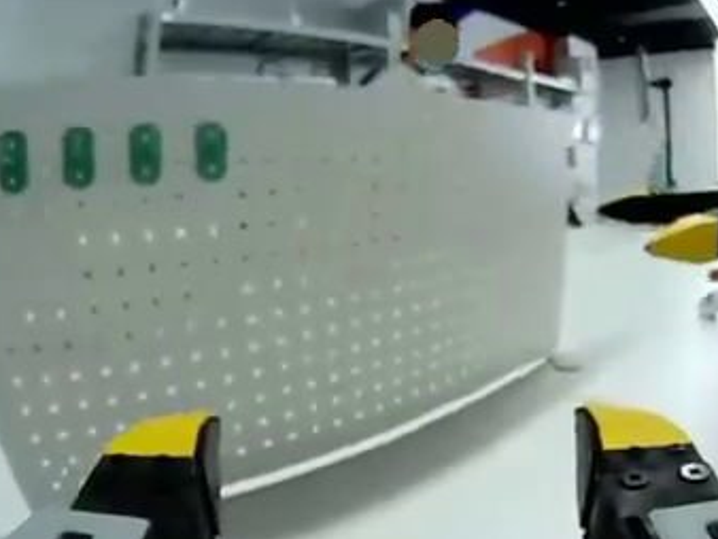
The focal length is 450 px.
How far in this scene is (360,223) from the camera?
1.347ft

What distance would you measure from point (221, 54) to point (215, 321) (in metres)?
2.630

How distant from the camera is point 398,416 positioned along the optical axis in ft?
1.596

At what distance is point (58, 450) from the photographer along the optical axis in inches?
11.39

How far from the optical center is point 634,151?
14.628 ft

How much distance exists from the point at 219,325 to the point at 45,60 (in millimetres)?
2576

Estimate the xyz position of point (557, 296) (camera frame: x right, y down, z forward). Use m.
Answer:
(0.295, 0.046, 0.631)

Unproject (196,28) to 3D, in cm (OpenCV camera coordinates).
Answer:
(-85.6, -119.1, 195.5)

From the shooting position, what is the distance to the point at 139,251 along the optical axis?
1.007 feet

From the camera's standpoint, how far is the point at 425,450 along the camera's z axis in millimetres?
459

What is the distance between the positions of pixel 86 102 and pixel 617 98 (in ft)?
18.845

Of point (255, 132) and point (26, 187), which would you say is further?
point (255, 132)

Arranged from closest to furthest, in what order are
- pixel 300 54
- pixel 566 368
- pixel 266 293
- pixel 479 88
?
pixel 266 293
pixel 566 368
pixel 300 54
pixel 479 88

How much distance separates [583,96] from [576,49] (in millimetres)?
641

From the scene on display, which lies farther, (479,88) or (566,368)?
(479,88)

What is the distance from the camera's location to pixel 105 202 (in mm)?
285

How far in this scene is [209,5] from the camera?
2.362 metres

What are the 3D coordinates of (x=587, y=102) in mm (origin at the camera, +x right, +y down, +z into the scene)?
(2518, -1782, 4265)

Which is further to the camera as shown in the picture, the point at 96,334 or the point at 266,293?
the point at 266,293

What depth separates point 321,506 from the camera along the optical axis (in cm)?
37.9

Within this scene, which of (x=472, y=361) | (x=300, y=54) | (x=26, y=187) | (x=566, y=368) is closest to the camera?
(x=26, y=187)

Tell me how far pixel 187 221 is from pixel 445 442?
352 mm

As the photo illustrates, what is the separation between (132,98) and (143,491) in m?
0.288
